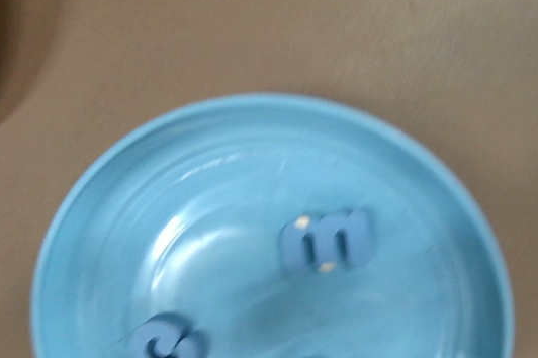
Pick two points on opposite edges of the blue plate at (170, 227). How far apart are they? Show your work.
True size ≈ 19.4 cm
Edges: (33, 286), (509, 286)
Apparent size = 509 - 33 = 476 px
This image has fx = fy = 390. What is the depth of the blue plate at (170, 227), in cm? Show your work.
Depth = focal length · true size / apparent size = 390 · 19.4 / 476 = 15.9 cm
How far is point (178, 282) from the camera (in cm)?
18.0
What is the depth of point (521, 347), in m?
0.188
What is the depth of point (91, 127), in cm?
17.3
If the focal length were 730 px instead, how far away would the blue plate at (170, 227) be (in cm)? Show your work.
Depth = focal length · true size / apparent size = 730 · 19.4 / 476 = 29.8 cm
